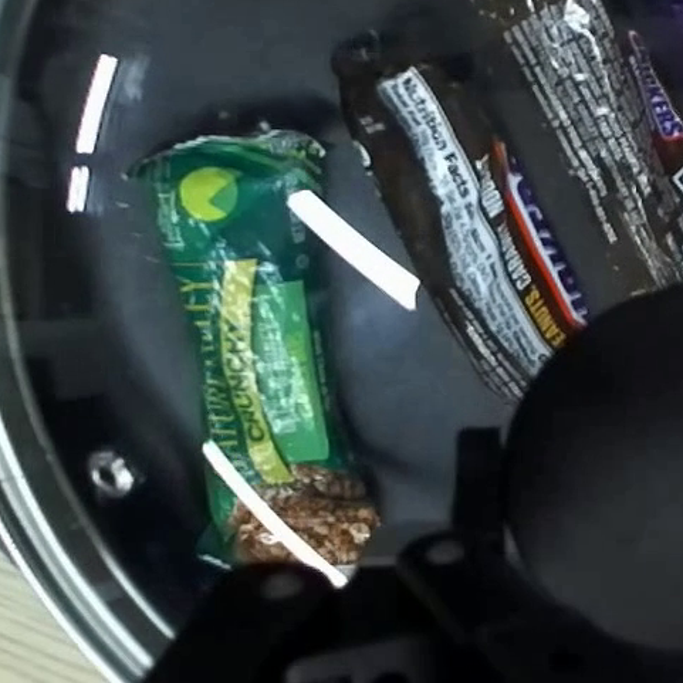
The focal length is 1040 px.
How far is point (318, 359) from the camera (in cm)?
27.8
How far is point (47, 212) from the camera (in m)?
0.272
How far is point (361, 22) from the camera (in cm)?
26.6
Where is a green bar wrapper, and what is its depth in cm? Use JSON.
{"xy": [225, 181], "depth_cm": 25.9}
